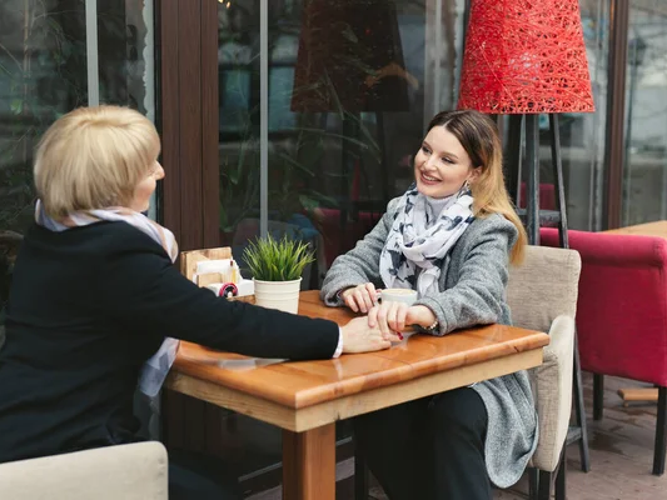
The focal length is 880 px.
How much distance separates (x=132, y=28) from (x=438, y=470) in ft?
4.47

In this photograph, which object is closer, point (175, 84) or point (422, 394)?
point (422, 394)

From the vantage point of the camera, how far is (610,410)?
388cm

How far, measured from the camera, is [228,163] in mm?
2616

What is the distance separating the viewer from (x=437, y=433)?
79.5 inches

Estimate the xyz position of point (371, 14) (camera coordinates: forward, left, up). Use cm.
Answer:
(307, -13, 82)

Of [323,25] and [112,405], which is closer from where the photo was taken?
[112,405]

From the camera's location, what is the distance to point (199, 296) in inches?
62.0

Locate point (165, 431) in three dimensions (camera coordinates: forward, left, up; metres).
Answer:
(2.54, 0.49, -0.53)

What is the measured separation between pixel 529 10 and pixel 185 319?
1.76 metres

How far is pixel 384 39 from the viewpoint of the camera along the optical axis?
10.3 feet

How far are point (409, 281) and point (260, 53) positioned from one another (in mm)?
883

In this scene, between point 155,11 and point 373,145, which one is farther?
point 373,145

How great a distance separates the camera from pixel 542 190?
14.0 ft

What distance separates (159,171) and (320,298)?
78cm

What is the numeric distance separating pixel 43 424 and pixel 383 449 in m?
1.01

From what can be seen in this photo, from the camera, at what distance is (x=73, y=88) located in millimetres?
2197

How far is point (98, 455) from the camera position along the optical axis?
4.54 feet

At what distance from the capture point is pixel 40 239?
1584 millimetres

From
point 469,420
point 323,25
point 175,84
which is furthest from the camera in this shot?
point 323,25

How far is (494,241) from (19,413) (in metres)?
1.19

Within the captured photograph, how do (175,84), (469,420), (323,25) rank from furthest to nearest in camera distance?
1. (323,25)
2. (175,84)
3. (469,420)

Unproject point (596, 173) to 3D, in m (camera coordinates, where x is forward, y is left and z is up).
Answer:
(4.69, -1.40, 0.41)
